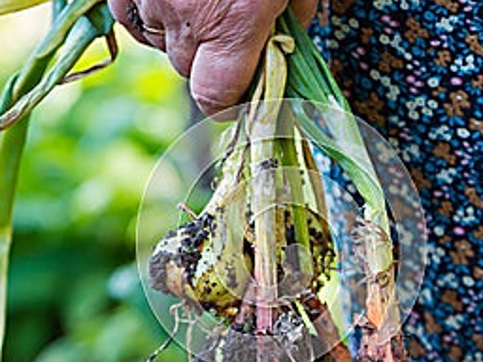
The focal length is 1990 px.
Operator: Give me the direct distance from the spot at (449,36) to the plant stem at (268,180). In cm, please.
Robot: 14.2 cm
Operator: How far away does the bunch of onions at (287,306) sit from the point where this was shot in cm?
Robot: 82.6 cm
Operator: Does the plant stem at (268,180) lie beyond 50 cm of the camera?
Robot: Yes
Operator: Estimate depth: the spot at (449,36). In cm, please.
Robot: 91.3 cm
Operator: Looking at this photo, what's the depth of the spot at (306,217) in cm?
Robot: 83.5 cm
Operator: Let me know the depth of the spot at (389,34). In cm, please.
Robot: 93.2 cm
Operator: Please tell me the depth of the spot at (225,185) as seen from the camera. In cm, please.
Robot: 82.7 cm
